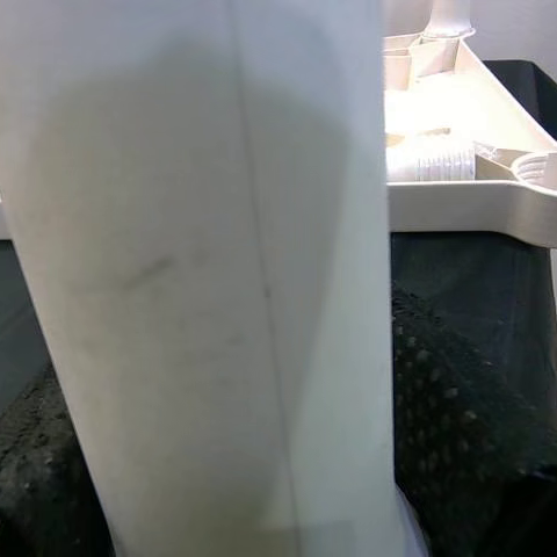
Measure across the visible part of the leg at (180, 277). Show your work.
Actual size ≈ 4.5 cm
Edge pixels: (29, 288), (389, 264)
Apparent size = sqrt((389 - 29)^2 + (288 - 264)^2) = 361 px
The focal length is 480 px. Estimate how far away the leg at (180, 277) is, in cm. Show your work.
Distance = focal length * actual size / apparent size = 480 * 4.5 / 361 = 6.0 cm
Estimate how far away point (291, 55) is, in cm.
4.9
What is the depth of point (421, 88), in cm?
43.4
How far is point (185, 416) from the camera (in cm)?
5.4
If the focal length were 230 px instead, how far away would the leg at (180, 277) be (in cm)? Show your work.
Distance = focal length * actual size / apparent size = 230 * 4.5 / 361 = 2.9 cm
